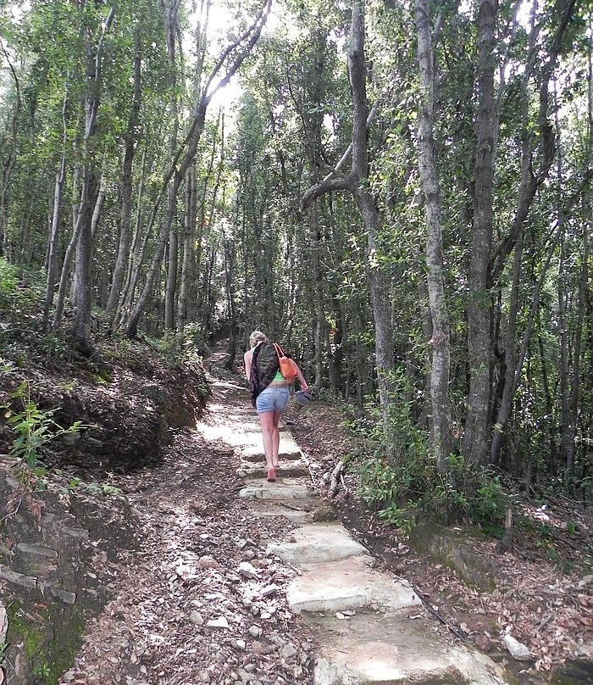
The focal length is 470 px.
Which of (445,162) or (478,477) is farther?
(445,162)

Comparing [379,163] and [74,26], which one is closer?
[379,163]

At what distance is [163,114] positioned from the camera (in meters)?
10.2

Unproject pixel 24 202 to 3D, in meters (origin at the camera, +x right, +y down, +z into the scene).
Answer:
(-8.96, -4.63, 15.59)

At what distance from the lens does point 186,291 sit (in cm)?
1332

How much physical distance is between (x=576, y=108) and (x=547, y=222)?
3.61 metres

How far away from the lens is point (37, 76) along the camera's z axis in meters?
10.2

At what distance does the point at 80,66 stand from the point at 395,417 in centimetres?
678

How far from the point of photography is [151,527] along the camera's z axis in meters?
4.23

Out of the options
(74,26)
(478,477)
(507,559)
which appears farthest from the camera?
(74,26)

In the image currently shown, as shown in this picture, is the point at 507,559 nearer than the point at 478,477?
Yes

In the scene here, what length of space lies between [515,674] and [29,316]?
7685mm

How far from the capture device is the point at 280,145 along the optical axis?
51.5ft

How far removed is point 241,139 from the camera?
2027cm

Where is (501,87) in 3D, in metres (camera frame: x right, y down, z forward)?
(2.32, -2.87, 5.33)

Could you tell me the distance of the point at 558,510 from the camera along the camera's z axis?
6.30m

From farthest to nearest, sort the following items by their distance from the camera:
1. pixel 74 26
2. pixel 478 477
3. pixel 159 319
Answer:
pixel 159 319
pixel 74 26
pixel 478 477

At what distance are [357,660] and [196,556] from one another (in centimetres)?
163

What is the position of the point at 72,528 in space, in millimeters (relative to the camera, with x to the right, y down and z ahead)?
(-1518, 1260, 3201)

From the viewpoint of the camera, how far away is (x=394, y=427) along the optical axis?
15.7ft

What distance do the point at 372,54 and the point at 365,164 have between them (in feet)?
9.84

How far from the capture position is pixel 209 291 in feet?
95.7

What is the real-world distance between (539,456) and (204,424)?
23.4 ft
